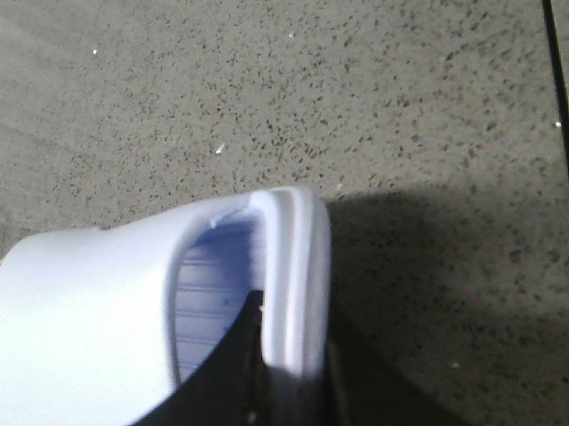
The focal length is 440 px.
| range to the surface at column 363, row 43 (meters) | 0.194 |
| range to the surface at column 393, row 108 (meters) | 0.175 |
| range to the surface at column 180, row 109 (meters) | 0.268 |
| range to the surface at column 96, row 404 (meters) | 0.170 |
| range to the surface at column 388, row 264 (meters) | 0.158 |
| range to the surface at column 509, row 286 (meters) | 0.132 |
